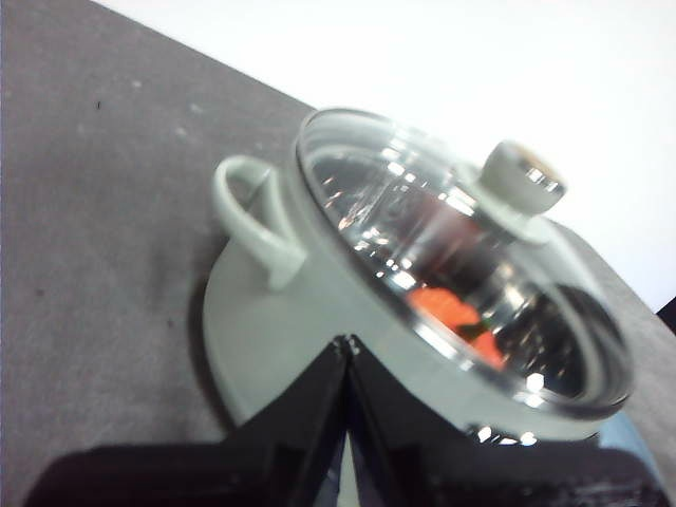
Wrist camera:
### Which would be closer to the fingertips, the steamer at pixel (x=317, y=327) or the pumpkin at pixel (x=450, y=312)? Use a full sentence.
When the steamer at pixel (x=317, y=327) and the pumpkin at pixel (x=450, y=312) are compared by distance to the fingertips, the closer is the steamer.

